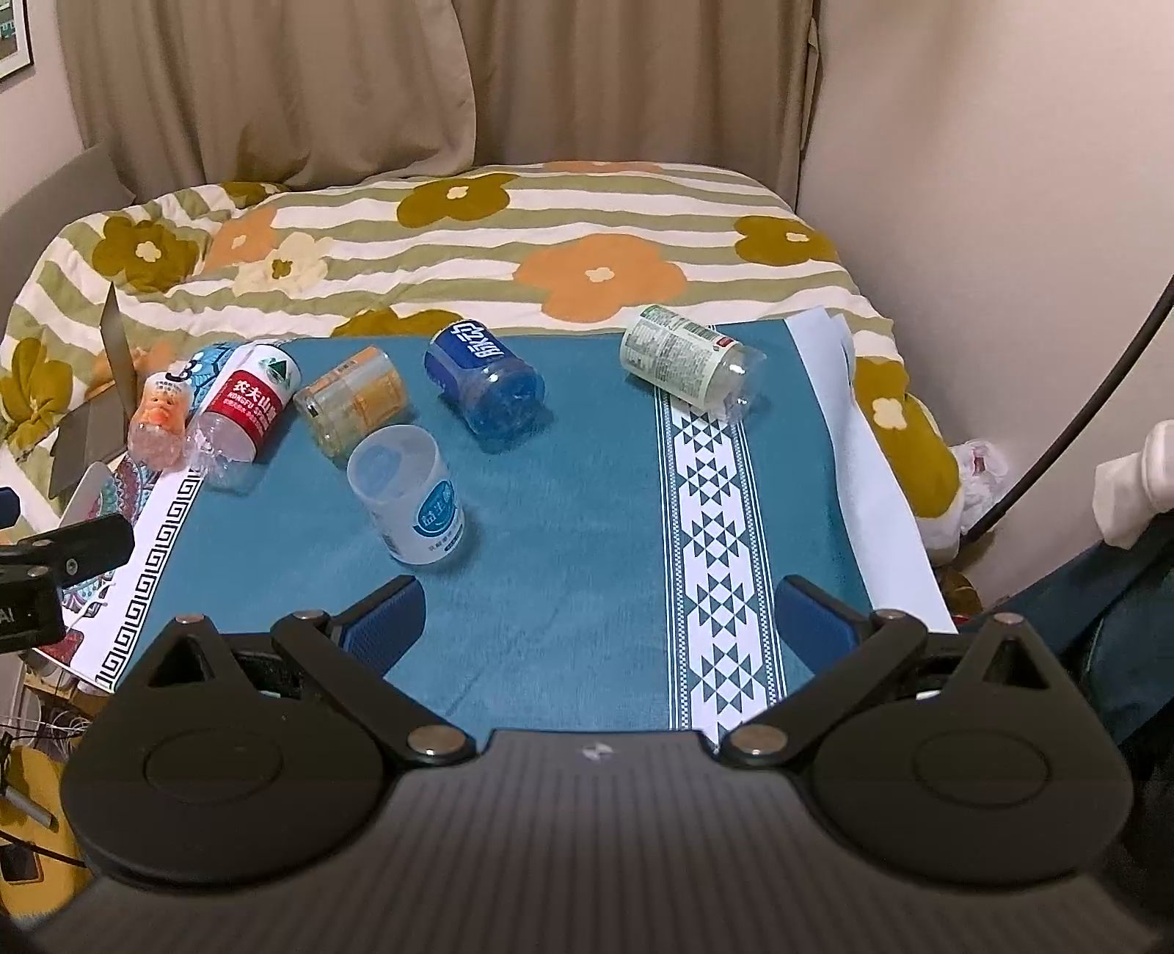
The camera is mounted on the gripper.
Going straight from the cup at (397, 472) to the blue round logo at (438, 511) covers 41 mm.
The longest measurement of the cup at (397, 472) is around 90 mm.
